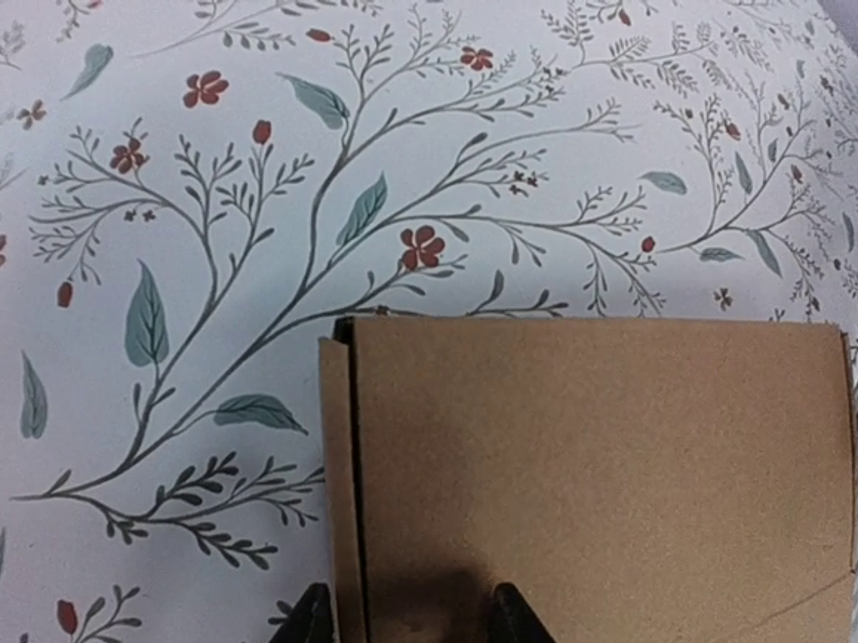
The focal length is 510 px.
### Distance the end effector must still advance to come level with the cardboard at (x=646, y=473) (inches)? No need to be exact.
The fingertips would come level with the cardboard at (x=646, y=473) after a forward move of 1 inch.

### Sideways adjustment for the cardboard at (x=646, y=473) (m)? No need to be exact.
Laterally, the cardboard at (x=646, y=473) lies away from the gripper tips by 0.05 metres right.

